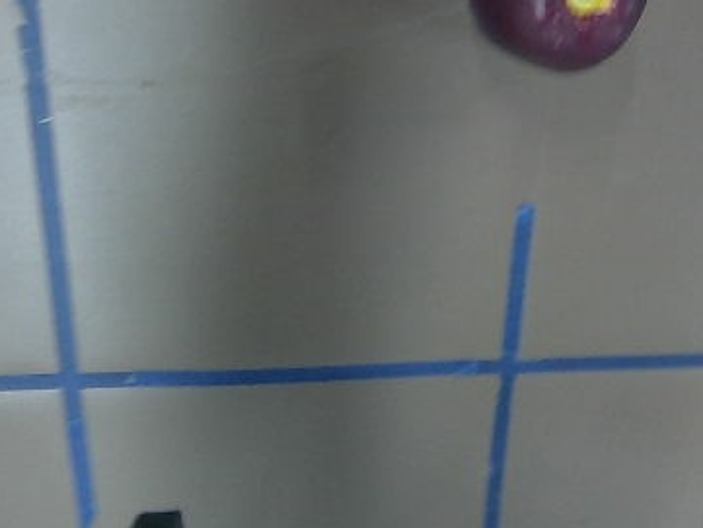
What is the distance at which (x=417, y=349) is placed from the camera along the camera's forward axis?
0.504 meters

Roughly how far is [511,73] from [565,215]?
0.281 feet

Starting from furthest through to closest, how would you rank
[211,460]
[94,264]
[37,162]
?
[211,460] → [94,264] → [37,162]

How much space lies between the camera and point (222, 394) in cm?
50.5

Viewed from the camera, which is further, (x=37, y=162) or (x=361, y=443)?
(x=361, y=443)

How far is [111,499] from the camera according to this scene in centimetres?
53.2

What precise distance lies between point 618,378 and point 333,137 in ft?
0.742

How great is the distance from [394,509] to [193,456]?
0.126 m

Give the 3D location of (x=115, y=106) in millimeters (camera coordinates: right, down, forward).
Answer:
(-111, -74, 423)

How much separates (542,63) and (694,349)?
234 mm

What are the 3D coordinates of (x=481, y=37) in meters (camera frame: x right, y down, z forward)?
(0.062, -0.108, 0.425)

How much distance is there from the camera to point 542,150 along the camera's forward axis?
0.456 m

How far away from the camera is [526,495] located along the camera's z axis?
1.847ft

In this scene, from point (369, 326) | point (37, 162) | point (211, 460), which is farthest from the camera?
point (211, 460)

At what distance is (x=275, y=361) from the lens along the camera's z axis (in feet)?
1.636

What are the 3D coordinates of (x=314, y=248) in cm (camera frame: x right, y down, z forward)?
(-1.9, -0.8, 46.9)

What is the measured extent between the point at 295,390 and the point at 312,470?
0.190 ft

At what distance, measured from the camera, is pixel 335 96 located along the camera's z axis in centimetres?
43.2

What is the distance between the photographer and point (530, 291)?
49.4 centimetres

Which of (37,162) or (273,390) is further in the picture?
(273,390)

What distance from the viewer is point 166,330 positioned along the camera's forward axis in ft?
1.584

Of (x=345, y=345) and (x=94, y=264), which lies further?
(x=345, y=345)

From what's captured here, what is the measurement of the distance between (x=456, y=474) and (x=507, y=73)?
0.248m
